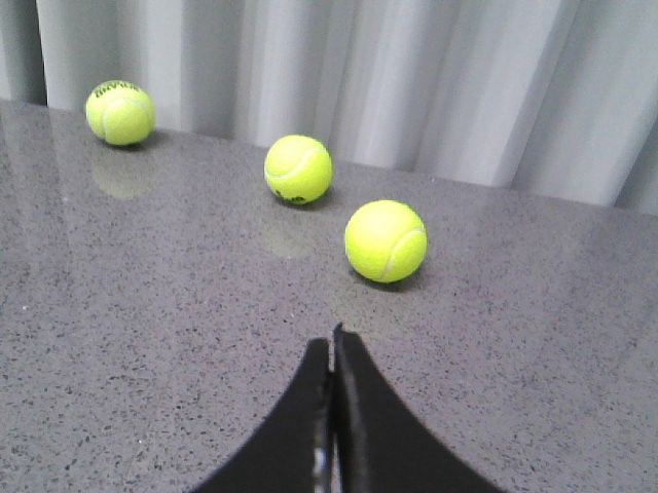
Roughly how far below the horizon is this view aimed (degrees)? 32 deg
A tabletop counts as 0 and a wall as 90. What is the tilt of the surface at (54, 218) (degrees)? 0 deg
